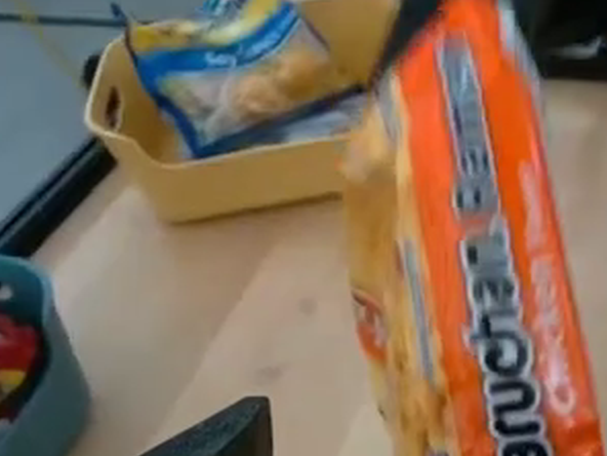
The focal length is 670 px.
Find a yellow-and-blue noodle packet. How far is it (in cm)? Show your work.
Pixel: (238, 70)
Opposite edges: (155, 99), (307, 23)
Size in pixels = √((307 - 155)² + (99 - 23)²) = 170 px
Real size ≈ 11.0 cm
Depth = focal length · real size / size in pixels = 670 · 11.0 / 170 = 43.4 cm
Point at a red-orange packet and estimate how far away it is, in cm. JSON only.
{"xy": [466, 315], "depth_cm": 9.0}
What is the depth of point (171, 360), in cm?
36.0
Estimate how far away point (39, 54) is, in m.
2.621
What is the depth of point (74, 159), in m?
0.473
